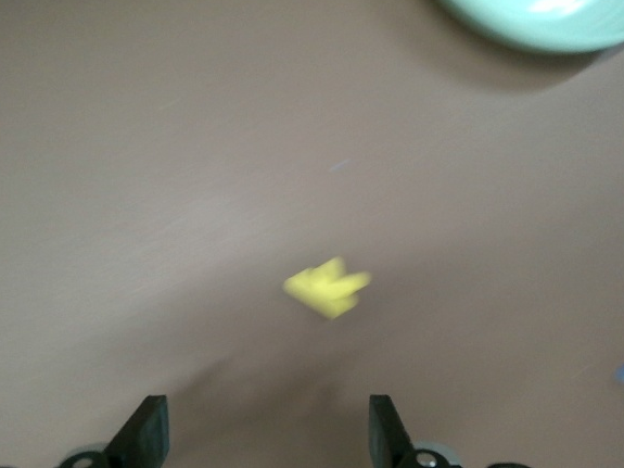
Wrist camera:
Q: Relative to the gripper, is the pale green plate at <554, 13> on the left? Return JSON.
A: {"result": false}
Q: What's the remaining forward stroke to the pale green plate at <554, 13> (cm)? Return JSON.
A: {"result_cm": 10.8}
